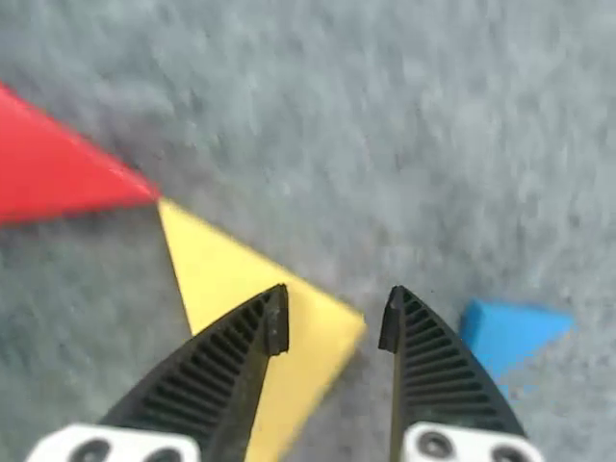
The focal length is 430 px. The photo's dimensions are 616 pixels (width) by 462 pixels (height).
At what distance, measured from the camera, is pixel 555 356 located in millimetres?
158

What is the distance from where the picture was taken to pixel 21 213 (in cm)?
11.3

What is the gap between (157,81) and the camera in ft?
0.389

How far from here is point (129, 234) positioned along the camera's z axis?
0.408ft

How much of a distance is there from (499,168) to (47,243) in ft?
0.451

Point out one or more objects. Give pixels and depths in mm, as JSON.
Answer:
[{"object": "flat yellow triangle", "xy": [229, 276], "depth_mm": 129}, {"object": "small light-blue triangle", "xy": [504, 332], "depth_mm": 144}, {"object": "flat red triangle", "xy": [58, 173], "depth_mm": 113}]

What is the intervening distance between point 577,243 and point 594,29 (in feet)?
0.231

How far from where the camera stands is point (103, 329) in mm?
128

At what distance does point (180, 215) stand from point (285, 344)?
47mm

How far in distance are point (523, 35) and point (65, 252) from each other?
150 mm

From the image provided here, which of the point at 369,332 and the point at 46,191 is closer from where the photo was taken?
the point at 46,191

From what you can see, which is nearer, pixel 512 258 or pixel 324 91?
pixel 324 91

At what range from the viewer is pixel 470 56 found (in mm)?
132

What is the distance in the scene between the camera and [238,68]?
121 mm

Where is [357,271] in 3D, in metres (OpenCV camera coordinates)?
(0.013, 0.013, 0.138)

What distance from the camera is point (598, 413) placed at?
0.546ft

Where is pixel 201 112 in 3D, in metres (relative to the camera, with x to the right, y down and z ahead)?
(-0.032, -0.033, 0.122)

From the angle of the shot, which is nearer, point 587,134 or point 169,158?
point 169,158
